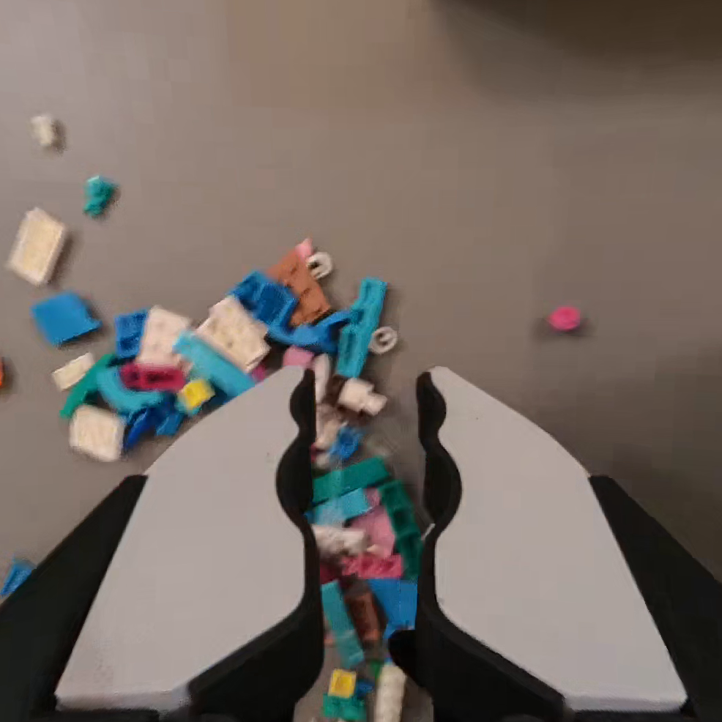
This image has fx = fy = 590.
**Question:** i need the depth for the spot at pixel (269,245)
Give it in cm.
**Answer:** ~21.3 centimetres

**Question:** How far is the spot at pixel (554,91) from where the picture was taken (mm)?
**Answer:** ~186 millimetres

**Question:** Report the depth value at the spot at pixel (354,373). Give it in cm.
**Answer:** ~19.6 centimetres

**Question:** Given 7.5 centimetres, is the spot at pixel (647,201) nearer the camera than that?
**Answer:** no

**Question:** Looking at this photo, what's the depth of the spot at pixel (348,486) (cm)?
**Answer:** ~19.9 centimetres

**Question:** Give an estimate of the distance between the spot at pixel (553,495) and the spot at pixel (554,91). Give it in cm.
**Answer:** ~14.4 centimetres

